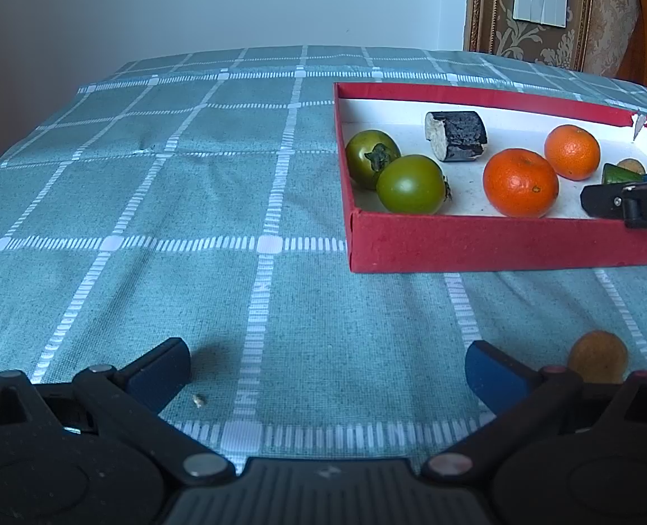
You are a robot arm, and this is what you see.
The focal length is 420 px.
> Along the viewing direction, how far away is the point at [179, 41]?
(A) 44.4cm (B) 70.0cm
(B)
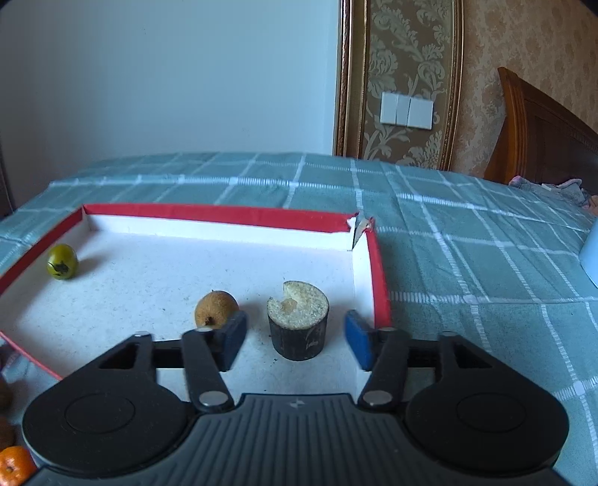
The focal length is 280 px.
> Along the viewing direction, how far away is the point at [184, 244]?
(A) 25.2cm (B) 41.5cm
(A)
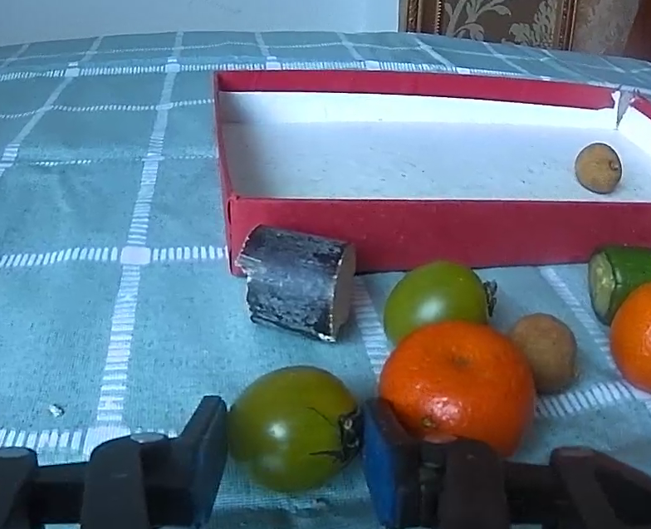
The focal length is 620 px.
> Along the viewing direction, how far away is the point at [439, 368]?
(A) 15.2cm (B) 7.4cm (C) 3.6cm (D) 31.4cm
(A)
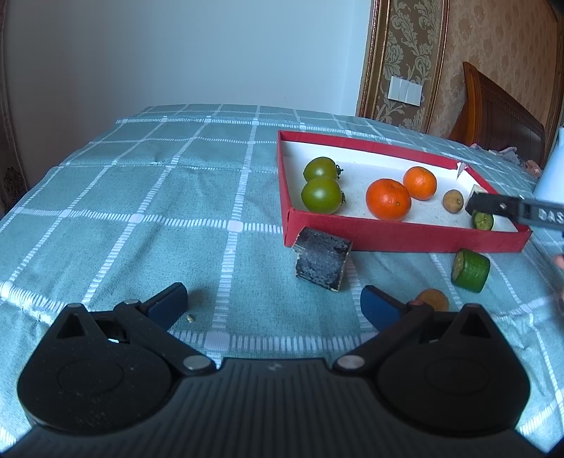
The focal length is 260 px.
> Along the viewing direction, how far away is the point at [150, 83]?
(A) 141.9cm (B) 66.4cm
(B)
